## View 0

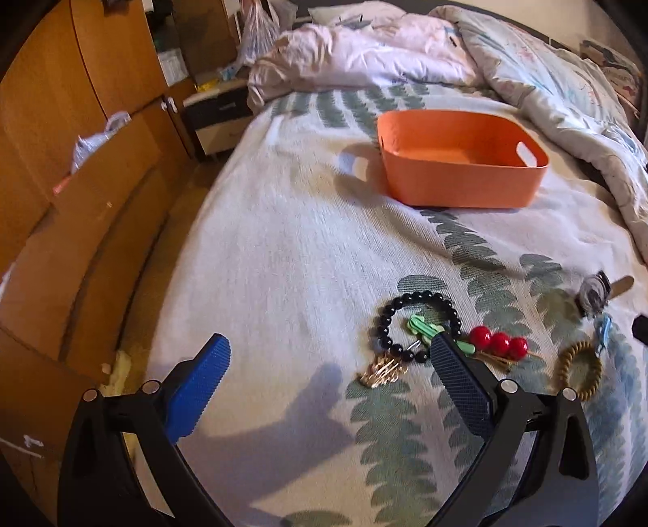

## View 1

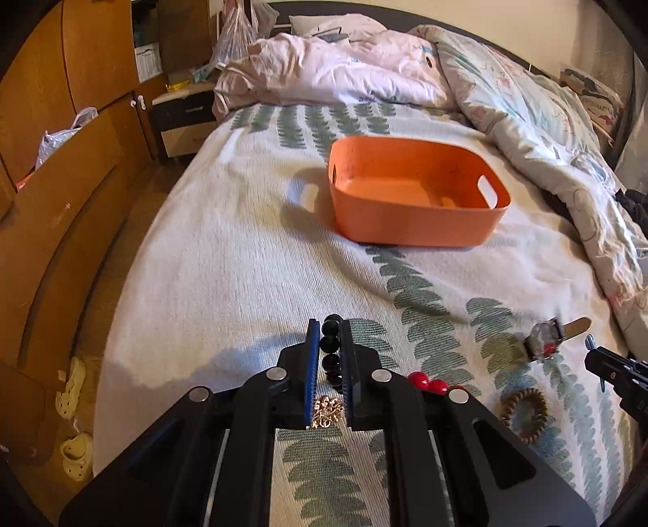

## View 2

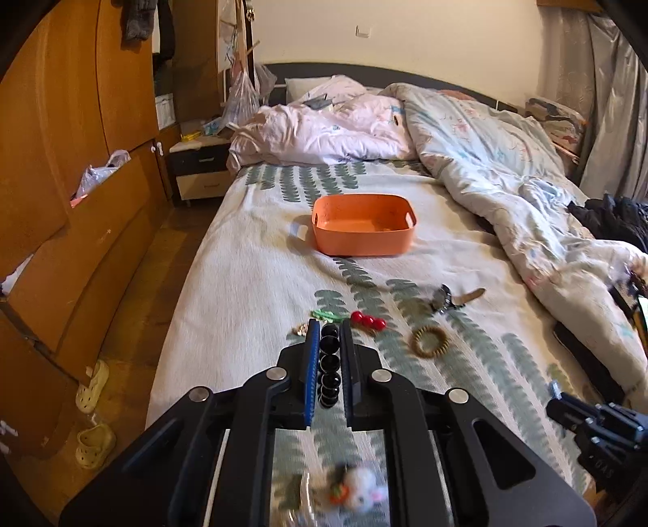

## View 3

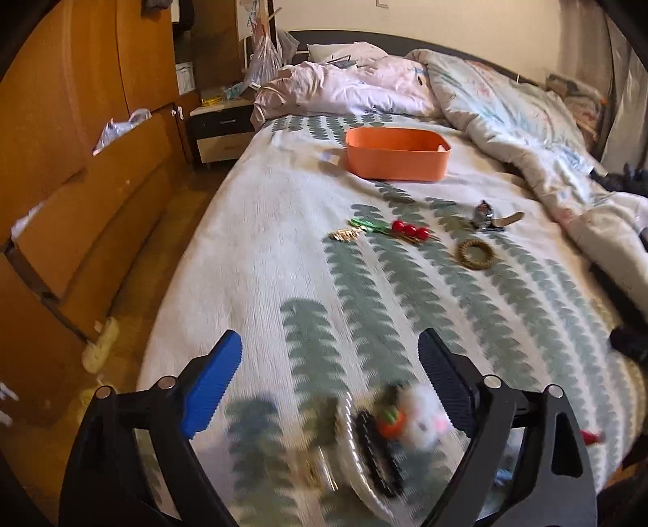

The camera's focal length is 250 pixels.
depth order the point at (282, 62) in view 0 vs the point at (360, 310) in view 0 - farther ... the point at (282, 62) in view 0
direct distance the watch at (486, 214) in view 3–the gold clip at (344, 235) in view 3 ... 8.5 inches
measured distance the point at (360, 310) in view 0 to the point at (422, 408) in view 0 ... 3.4 inches
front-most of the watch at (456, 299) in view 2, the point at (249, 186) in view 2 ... the watch at (456, 299) in view 2
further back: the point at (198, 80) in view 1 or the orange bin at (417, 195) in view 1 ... the point at (198, 80) in view 1
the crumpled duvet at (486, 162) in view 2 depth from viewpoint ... 36.7 inches
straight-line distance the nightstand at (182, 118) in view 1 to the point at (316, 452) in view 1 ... 53.9 inches
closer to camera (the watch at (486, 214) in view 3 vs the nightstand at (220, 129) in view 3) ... the watch
